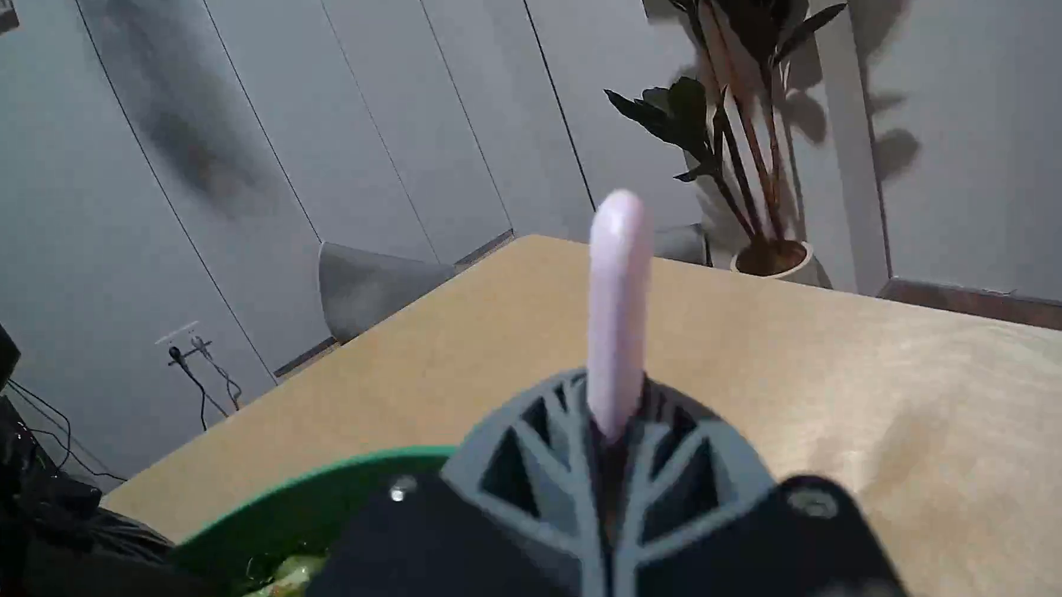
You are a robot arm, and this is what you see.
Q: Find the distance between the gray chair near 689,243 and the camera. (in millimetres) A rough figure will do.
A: About 1859 mm.
